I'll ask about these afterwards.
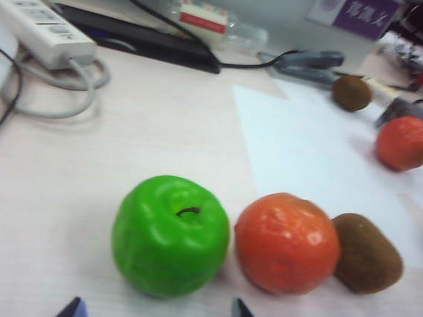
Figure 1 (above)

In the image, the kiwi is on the right.
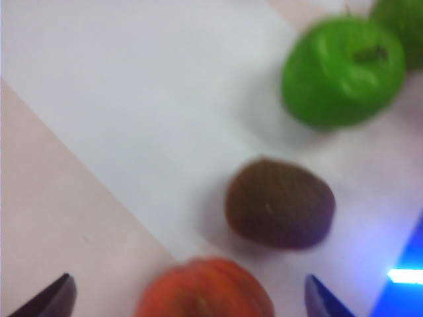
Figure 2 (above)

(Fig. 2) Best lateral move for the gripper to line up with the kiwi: right.
